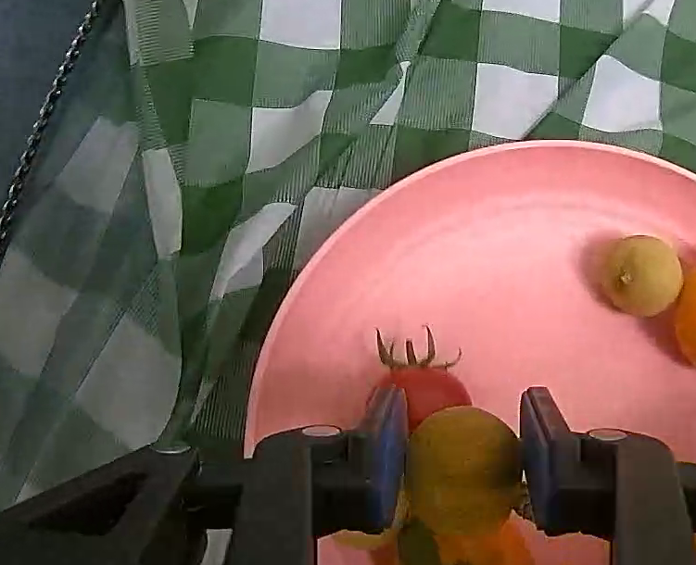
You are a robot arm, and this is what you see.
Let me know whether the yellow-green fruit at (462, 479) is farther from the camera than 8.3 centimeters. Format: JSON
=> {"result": true}
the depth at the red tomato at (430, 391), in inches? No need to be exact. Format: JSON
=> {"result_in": 7}
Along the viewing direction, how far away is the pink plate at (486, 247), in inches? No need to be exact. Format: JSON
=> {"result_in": 9}
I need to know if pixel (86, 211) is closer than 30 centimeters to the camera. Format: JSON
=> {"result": true}
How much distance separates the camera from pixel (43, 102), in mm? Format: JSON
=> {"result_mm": 216}
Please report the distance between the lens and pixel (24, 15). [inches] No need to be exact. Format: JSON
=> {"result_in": 7}
